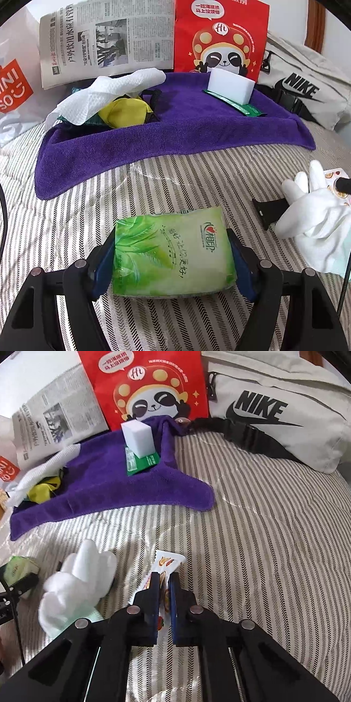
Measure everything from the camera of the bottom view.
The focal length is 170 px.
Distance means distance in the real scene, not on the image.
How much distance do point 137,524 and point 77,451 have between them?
8.95 inches

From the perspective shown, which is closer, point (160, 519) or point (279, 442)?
point (160, 519)

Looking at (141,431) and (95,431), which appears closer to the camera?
(141,431)

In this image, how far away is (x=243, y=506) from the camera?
17.6 centimetres

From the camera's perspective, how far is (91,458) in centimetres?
31.5

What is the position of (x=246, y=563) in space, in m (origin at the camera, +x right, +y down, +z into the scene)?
(0.064, 0.032, 0.138)

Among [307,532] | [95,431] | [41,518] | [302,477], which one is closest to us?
[307,532]

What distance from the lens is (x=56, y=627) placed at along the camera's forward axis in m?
0.093

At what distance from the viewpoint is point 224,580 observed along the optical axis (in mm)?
133

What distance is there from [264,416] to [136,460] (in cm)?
23.0

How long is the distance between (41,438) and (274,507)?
52.3cm

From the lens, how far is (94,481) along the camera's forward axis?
0.833ft

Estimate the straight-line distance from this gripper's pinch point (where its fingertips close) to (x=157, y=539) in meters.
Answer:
0.053

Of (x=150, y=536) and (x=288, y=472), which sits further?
(x=288, y=472)

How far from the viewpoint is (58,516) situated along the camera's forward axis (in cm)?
21.2

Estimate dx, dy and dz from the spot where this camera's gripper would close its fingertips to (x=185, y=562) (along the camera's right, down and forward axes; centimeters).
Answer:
(1.6, -1.0, 2.1)

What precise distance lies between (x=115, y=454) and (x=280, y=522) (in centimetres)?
30.7

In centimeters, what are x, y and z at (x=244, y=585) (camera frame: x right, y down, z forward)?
(6.0, 4.9, 12.7)

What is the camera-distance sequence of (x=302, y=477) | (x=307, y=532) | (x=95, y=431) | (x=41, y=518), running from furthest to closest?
(x=95, y=431) > (x=41, y=518) > (x=302, y=477) > (x=307, y=532)

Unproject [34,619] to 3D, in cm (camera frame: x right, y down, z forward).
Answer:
(-18.0, 11.7, 12.8)

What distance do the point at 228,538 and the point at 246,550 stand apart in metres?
0.021

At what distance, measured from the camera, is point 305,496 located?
0.170 meters

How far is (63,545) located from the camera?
0.188 metres

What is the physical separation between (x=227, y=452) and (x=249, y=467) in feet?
0.178

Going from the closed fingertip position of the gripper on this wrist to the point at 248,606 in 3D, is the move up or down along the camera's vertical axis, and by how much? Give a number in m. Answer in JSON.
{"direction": "down", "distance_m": 0.022}

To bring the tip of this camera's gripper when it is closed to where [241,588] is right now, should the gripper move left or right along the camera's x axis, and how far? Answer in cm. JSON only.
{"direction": "right", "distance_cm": 6.4}

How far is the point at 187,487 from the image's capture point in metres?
0.172
